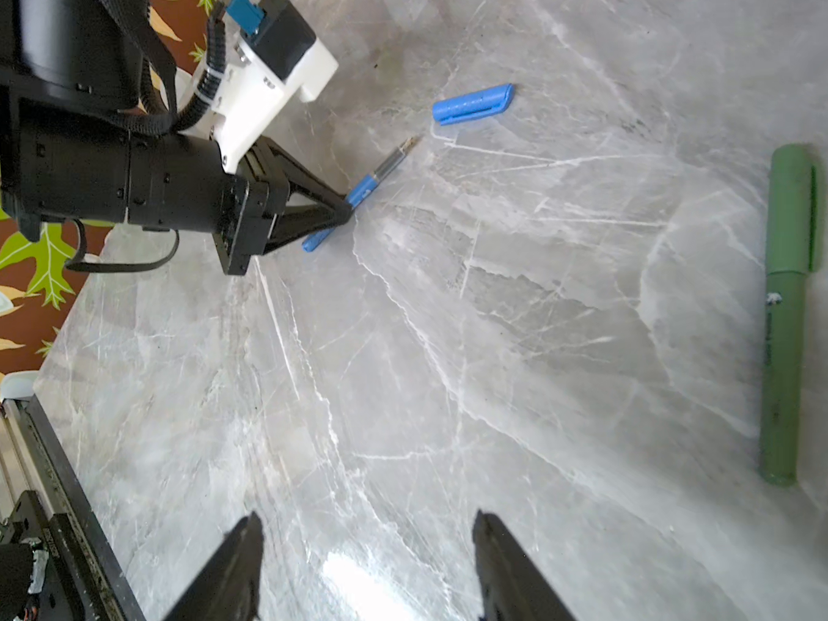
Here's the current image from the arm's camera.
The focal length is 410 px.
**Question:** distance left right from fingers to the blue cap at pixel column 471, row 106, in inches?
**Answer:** 3.0 in right.

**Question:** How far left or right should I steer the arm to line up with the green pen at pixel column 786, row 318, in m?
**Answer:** 0.174 m right.

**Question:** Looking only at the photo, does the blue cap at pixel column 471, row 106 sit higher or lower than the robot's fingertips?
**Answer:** Higher.

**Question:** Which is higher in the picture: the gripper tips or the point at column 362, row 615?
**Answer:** The gripper tips.

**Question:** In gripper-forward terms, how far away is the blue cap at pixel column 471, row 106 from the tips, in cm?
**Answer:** 26.2 cm.

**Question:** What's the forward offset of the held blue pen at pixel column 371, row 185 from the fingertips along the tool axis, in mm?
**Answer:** 272 mm.

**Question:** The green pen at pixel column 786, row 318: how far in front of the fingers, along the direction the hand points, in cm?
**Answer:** 8.8 cm.

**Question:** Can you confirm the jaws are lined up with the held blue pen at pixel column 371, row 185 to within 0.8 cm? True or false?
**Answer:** False.

